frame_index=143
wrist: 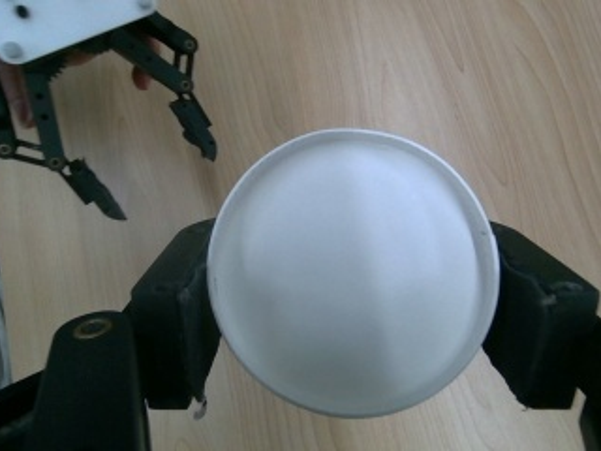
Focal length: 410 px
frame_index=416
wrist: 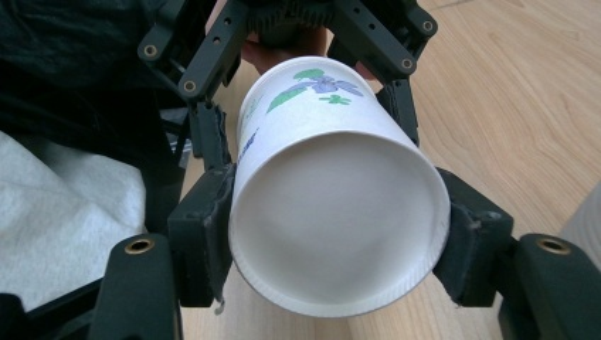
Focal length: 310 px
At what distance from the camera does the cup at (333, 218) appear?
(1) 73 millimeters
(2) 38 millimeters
1
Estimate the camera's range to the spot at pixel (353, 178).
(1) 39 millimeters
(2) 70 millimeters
2
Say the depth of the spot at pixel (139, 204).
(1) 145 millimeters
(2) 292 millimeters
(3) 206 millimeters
2
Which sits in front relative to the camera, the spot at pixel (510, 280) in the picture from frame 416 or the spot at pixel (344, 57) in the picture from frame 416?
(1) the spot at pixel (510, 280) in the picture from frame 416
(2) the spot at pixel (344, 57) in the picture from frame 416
1
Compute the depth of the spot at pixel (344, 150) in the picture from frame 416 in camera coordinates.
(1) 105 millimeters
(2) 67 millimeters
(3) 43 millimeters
2
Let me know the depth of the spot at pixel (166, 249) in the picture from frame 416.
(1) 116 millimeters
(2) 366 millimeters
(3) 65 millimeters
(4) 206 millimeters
3
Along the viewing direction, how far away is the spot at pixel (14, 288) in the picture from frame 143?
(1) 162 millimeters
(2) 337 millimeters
2
